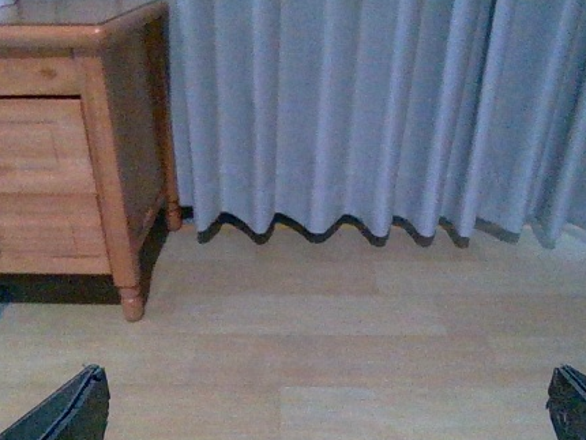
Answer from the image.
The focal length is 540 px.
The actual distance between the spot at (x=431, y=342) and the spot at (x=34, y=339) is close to 698 mm.
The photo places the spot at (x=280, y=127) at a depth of 1095 mm.
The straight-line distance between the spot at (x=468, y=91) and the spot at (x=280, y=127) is 357 mm.
